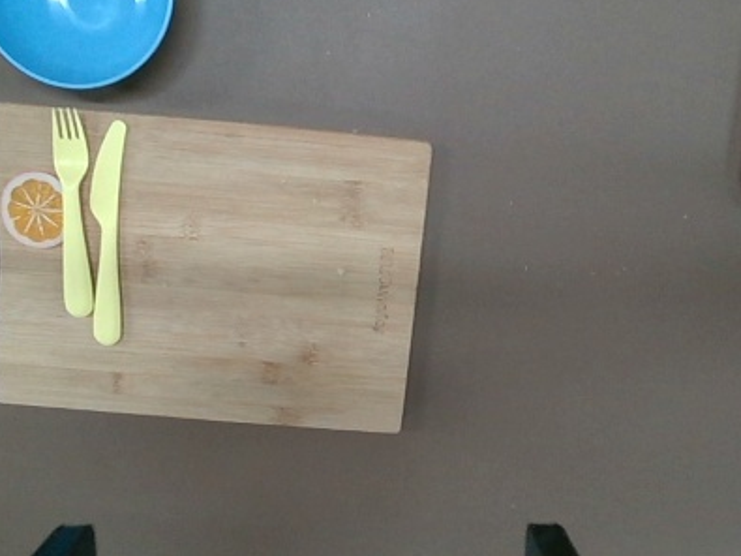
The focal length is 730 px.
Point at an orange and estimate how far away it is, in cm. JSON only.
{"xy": [34, 218], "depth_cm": 55.0}
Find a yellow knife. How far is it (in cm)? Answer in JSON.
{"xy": [104, 186], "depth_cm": 54.8}
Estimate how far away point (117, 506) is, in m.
0.617
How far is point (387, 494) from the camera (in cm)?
62.4
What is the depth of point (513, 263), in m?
0.587
